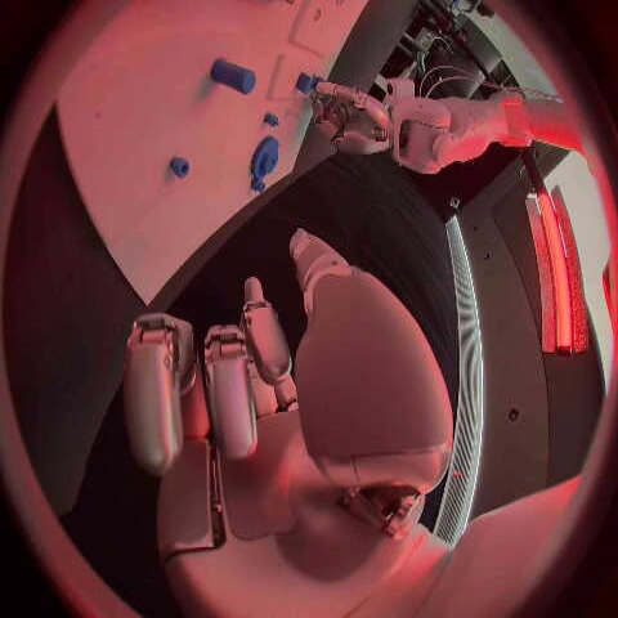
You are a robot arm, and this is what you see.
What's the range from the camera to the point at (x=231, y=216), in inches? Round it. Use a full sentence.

The camera is separated from the point at (x=231, y=216) by 11 inches.

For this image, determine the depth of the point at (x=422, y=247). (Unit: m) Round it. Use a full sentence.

The point at (x=422, y=247) has a depth from the camera of 1.30 metres.

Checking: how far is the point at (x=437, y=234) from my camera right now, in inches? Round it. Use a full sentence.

Along the camera's viewing axis, the point at (x=437, y=234) is 62 inches out.

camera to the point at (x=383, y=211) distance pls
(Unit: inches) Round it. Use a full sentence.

The distance between the lens and the point at (x=383, y=211) is 47 inches.

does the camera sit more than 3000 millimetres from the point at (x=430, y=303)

no

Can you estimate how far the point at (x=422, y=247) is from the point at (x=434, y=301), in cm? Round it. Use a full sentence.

A string stretched from the point at (x=434, y=301) to the point at (x=422, y=247) would measure 43 centimetres.

